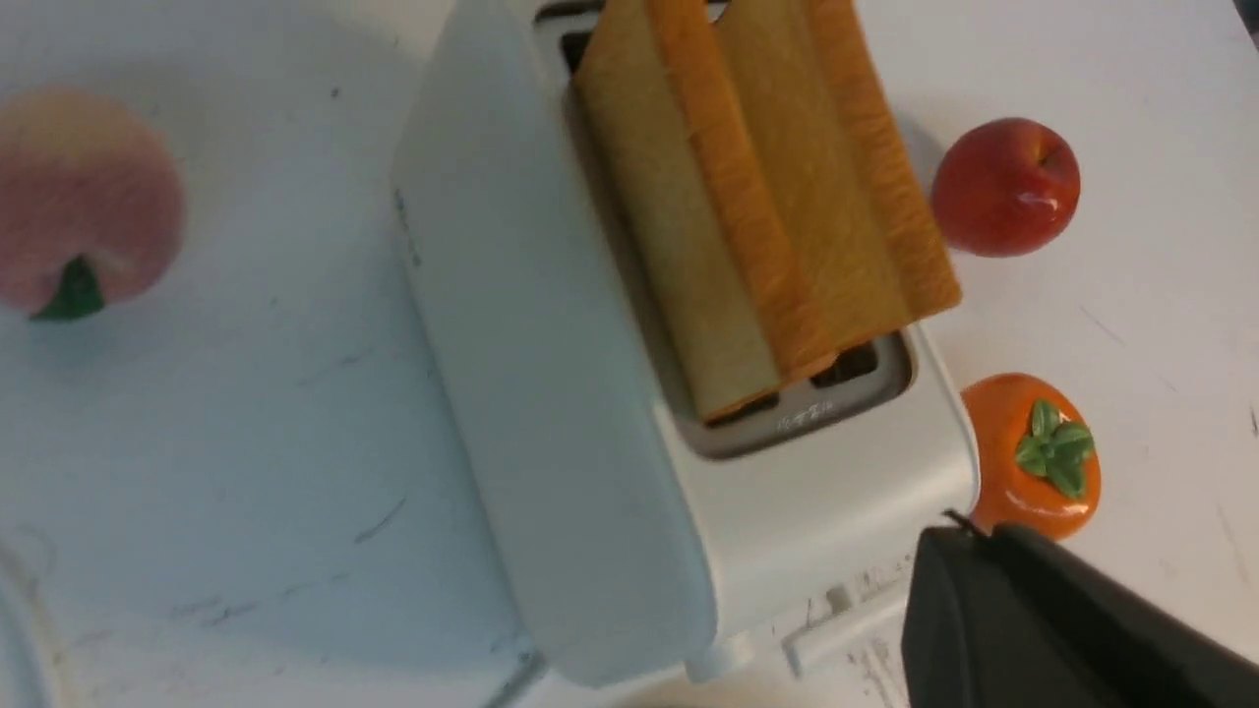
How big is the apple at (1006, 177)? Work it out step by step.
Real size ≈ 7.8 cm
Opposite edges: (1006, 118), (1006, 256)
Size in pixels = 256 - 118 = 138 px
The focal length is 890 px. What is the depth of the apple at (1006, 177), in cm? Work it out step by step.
Depth = focal length * real size / size in pixels = 890 * 7.8 / 138 = 50.3 cm
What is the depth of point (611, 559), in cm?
26.0
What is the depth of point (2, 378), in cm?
31.5
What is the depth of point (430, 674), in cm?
34.4
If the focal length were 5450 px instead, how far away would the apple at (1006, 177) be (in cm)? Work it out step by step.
Depth = focal length * real size / size in pixels = 5450 * 7.8 / 138 = 308.0 cm
